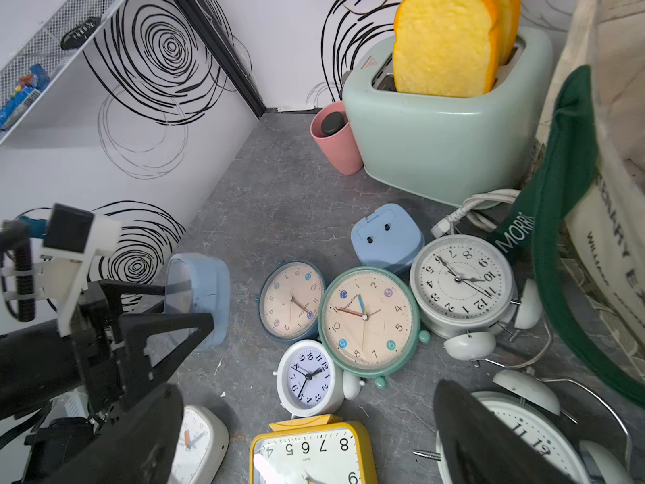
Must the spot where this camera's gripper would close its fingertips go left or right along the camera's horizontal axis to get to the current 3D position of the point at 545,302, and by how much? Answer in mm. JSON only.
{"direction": "right", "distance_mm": 192}

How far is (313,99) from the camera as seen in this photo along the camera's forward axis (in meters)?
0.694

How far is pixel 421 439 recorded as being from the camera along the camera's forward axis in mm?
307

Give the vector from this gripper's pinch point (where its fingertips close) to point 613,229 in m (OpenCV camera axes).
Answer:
(0.186, -0.058, 0.084)

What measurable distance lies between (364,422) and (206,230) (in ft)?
1.684

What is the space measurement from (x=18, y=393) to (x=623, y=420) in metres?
0.487

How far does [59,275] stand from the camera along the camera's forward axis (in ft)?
0.641

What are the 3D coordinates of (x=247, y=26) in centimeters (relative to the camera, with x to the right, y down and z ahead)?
(-17.8, -47.5, 62.5)

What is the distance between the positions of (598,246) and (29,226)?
40.2 cm

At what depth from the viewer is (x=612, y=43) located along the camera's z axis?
0.684ft

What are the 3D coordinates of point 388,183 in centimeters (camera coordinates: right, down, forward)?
(10.6, -9.0, 45.1)

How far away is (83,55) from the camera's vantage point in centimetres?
50.2

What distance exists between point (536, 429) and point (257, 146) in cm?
70.4

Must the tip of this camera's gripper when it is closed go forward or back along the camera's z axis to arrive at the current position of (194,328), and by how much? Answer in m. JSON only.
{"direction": "forward", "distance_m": 0.148}

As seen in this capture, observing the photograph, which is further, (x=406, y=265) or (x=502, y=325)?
(x=406, y=265)

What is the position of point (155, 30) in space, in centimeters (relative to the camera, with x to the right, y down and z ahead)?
(-37.6, -44.4, 58.2)

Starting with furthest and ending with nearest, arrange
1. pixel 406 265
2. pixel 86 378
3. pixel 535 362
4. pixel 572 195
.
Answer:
pixel 406 265 → pixel 535 362 → pixel 572 195 → pixel 86 378

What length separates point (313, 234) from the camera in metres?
0.499

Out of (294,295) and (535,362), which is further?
(294,295)

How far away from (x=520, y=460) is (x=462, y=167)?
31.7cm

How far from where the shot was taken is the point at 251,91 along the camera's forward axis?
2.535 feet

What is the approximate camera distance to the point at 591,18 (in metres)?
0.193

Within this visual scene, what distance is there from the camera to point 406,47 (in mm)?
301

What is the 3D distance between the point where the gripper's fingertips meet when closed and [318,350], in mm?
285

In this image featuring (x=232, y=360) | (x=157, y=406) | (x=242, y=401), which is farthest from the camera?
(x=232, y=360)

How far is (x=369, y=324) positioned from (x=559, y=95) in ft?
0.846

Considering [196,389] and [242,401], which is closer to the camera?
[242,401]
